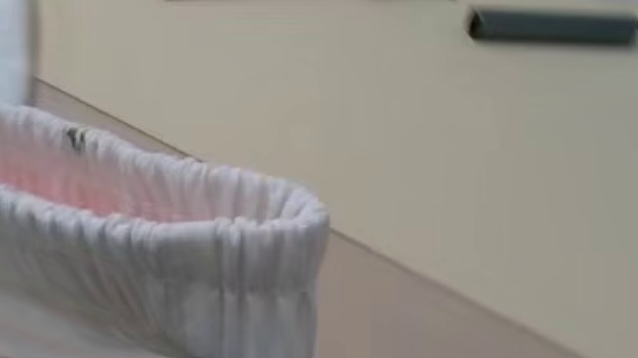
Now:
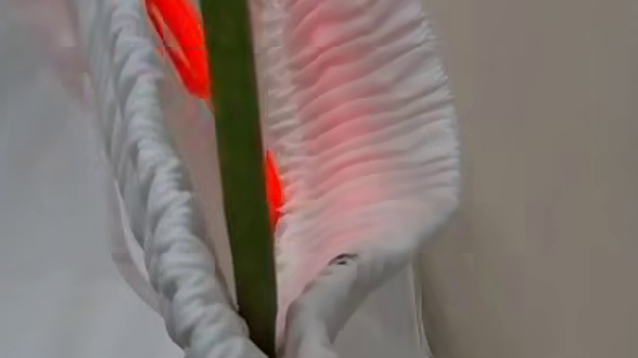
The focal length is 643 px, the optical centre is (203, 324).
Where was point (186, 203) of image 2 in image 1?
moved
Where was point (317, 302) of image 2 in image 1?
moved
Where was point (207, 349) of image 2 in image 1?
moved
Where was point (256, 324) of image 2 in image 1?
moved
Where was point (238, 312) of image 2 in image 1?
moved
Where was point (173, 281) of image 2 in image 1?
moved
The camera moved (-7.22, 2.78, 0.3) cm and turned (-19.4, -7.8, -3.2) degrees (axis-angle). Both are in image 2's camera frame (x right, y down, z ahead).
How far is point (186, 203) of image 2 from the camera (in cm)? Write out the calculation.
Same point in image 1: it moved, so can't triangulate
Estimated depth ≈ 6.5 cm
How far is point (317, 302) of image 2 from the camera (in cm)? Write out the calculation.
Same point in image 1: it moved, so can't triangulate
Estimated depth ≈ 6.5 cm
